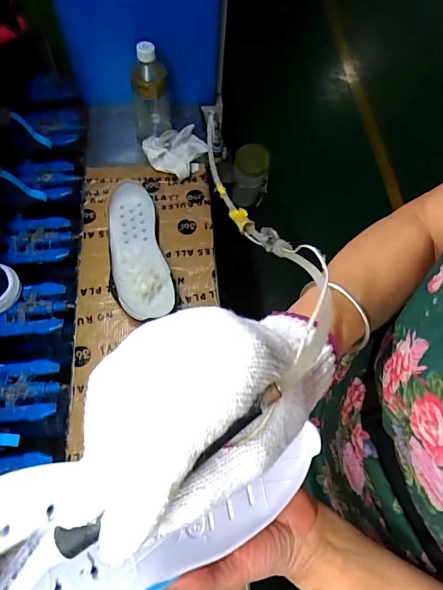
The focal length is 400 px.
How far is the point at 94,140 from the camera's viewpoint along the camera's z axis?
816 millimetres

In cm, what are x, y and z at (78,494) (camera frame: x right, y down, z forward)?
(-5.9, 8.2, 16.5)

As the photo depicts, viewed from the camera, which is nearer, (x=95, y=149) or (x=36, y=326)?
(x=36, y=326)

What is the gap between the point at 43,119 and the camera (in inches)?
32.37

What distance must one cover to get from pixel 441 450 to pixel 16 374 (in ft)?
1.995

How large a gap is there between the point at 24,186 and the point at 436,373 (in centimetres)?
70.2

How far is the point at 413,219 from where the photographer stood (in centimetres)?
33.8

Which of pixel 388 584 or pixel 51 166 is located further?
pixel 51 166

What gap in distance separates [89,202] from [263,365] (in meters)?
0.641

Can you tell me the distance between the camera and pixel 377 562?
28.2 cm

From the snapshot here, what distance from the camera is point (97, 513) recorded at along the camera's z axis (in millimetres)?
160

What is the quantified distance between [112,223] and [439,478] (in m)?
0.603

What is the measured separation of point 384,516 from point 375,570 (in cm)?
6.6

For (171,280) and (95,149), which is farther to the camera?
(95,149)

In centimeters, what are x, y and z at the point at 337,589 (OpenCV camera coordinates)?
(7.8, 19.9, 27.0)

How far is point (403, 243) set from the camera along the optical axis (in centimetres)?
32.1

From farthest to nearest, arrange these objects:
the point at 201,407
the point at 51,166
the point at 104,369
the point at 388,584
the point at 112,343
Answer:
the point at 51,166, the point at 112,343, the point at 388,584, the point at 104,369, the point at 201,407

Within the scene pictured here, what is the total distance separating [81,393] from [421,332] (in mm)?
485

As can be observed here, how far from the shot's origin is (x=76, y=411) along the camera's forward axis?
57.2cm

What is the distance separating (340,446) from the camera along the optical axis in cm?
39.6

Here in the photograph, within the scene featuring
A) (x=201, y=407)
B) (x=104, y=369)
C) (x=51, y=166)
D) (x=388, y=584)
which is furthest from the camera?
(x=51, y=166)

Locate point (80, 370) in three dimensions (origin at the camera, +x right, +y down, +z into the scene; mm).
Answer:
(-213, 114, 603)

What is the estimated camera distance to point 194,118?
2.641 feet
